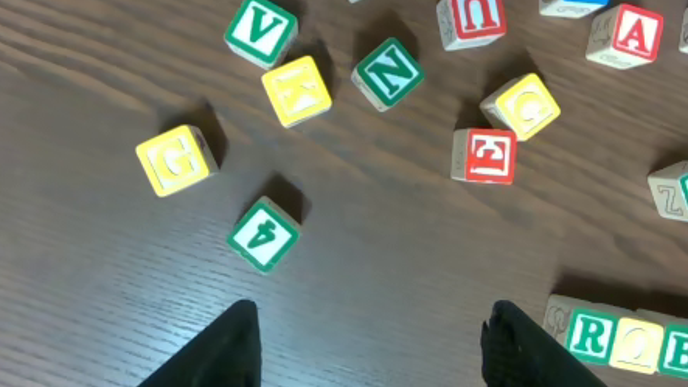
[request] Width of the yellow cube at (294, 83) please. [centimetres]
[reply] Around 3 cm.
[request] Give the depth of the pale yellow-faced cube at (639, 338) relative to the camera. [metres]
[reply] Around 0.30 m.
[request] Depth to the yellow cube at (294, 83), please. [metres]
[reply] Around 0.27 m.
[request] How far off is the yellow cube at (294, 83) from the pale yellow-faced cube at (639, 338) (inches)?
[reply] Around 10 in.
